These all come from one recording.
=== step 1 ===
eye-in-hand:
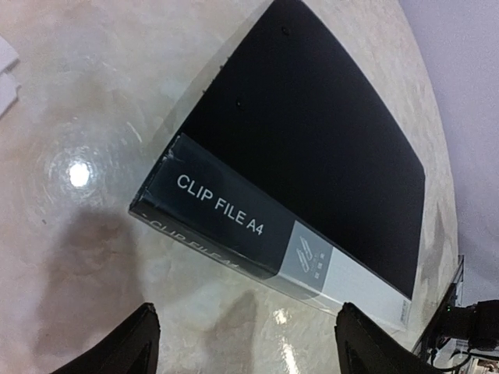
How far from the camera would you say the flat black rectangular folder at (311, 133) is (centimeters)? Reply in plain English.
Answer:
From the look of it, the flat black rectangular folder at (311, 133) is 17.6 cm from the camera.
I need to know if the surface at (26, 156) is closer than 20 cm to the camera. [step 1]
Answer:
Yes
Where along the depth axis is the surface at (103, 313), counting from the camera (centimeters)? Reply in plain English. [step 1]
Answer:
Relative to the camera, the surface at (103, 313) sits at a depth of 10.7 cm.
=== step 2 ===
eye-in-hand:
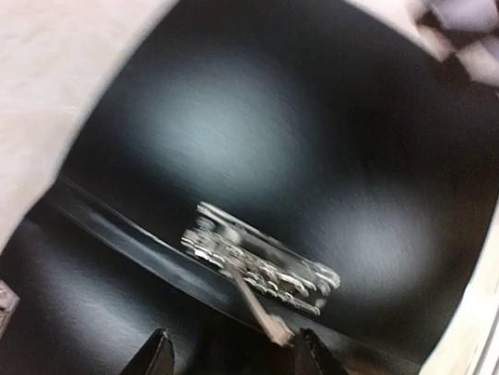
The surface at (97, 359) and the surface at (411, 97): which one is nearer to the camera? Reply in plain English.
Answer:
Comparing the surface at (97, 359) with the surface at (411, 97), the nearer to the camera is the surface at (97, 359).
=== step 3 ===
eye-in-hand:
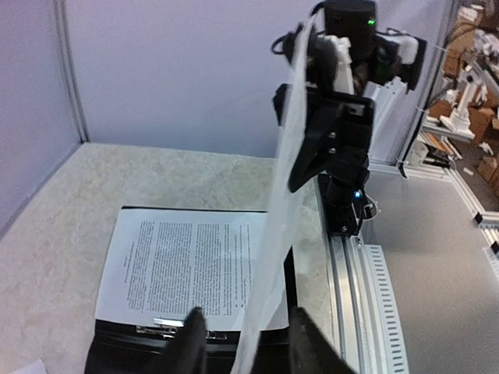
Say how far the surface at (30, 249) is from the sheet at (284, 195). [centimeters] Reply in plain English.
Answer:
The surface at (30, 249) and the sheet at (284, 195) are 53.7 cm apart.
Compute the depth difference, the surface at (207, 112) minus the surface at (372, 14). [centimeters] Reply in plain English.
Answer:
Taking the surface at (372, 14) as the reference, the surface at (207, 112) is farther away by 49.2 cm.
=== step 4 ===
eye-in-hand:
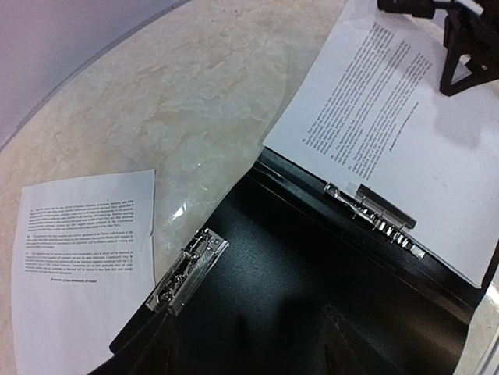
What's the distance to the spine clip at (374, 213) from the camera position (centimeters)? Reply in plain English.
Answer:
The spine clip at (374, 213) lies at roughly 23.9 cm from the camera.
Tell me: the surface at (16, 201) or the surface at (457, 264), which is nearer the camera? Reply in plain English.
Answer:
Between the surface at (16, 201) and the surface at (457, 264), the one that comes first in depth is the surface at (457, 264).
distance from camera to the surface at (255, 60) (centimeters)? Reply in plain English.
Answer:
From where the picture was taken, the surface at (255, 60) is about 34.6 cm away.
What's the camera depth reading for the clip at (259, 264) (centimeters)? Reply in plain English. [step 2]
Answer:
The range from the camera to the clip at (259, 264) is 20.4 cm.
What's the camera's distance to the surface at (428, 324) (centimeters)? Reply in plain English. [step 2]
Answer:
The z-distance from the camera to the surface at (428, 324) is 21.1 cm.
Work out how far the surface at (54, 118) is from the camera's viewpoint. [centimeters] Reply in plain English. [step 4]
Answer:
The surface at (54, 118) lies at roughly 32.8 cm from the camera.
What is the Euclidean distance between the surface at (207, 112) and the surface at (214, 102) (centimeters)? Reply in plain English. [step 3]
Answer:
Taking depth into account, the surface at (207, 112) and the surface at (214, 102) are 3.5 cm apart.
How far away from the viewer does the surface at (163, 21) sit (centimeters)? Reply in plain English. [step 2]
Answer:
The surface at (163, 21) has a depth from the camera of 27.0 cm.
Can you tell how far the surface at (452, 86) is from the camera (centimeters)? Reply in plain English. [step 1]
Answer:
The camera is separated from the surface at (452, 86) by 44.8 cm.
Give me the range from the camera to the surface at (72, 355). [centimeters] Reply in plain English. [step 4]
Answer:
The distance from the camera to the surface at (72, 355) comes out to 20.5 cm.
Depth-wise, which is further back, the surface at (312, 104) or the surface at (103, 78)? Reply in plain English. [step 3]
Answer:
Checking the surface at (312, 104) against the surface at (103, 78), the farther from the camera turns out to be the surface at (103, 78).
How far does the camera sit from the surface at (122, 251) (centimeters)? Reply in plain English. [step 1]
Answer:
The estimated depth of the surface at (122, 251) from the camera is 11.7 cm.
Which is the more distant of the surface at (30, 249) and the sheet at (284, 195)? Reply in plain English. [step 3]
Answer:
In terms of distance to the camera, between the surface at (30, 249) and the sheet at (284, 195) the larger belongs to the surface at (30, 249).
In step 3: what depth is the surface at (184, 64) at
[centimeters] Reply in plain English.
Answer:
The distance from the camera to the surface at (184, 64) comes out to 62.8 cm.
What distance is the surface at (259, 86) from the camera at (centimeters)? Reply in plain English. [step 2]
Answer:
The distance from the camera to the surface at (259, 86) comes out to 25.7 cm.
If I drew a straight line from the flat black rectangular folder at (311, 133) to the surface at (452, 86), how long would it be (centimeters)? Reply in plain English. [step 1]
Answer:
The distance from the flat black rectangular folder at (311, 133) to the surface at (452, 86) is 52.9 cm.
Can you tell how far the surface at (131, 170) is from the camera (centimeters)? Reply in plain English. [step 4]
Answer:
The depth of the surface at (131, 170) is 28.7 cm.
